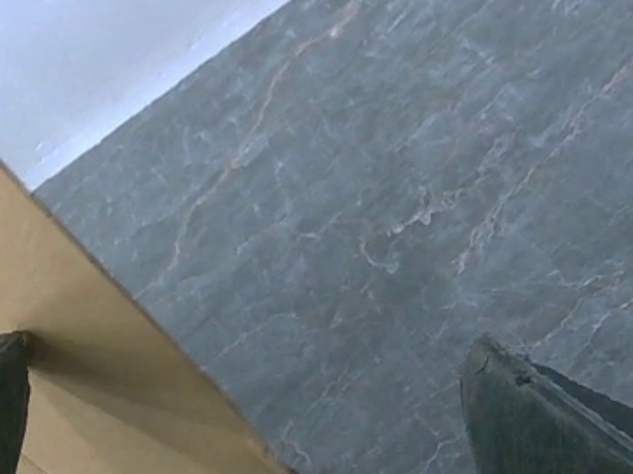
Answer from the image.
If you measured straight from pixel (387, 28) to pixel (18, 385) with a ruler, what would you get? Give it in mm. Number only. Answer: 326
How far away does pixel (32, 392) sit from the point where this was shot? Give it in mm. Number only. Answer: 145
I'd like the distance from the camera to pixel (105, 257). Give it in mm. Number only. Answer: 474
